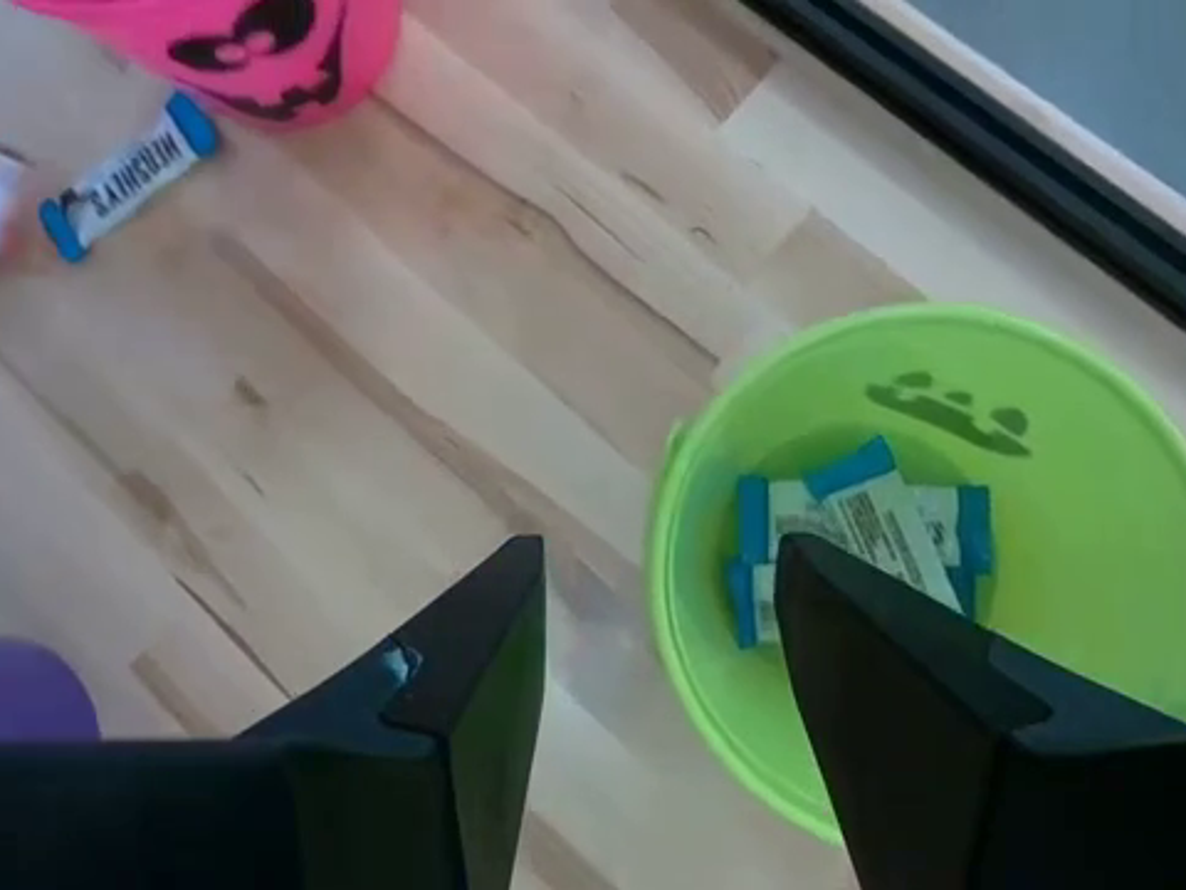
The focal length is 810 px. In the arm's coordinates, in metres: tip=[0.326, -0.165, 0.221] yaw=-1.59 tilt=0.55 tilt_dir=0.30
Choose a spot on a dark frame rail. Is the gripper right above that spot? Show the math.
Dark frame rail: at (1105, 226)
Where the gripper would land: (738, 570)
Gap right in the image ≈ 0.144 m
Gap up in the image ≈ 0.131 m
Image right, in the arm's axes = (cos(yaw), sin(yaw)) = (cos(-1.59), sin(-1.59)) = (-0.019, -1.000)
Image up, in the arm's axes = (-sin(yaw), cos(yaw)) = (1.000, -0.019)
Move = gap right × image right + gap up × image up = 0.144 × (-0.019, -1.000) + 0.131 × (1.000, -0.019) = (0.128, -0.146) m
New position = tip + move = (0.326, -0.165) + (0.128, -0.146) = (0.454, -0.311) m
Length of the move = √(0.128² + (-0.146)²) = 0.194 m
Lined up (within 0.02 m)? 0.194 ≥ 0.02, so no
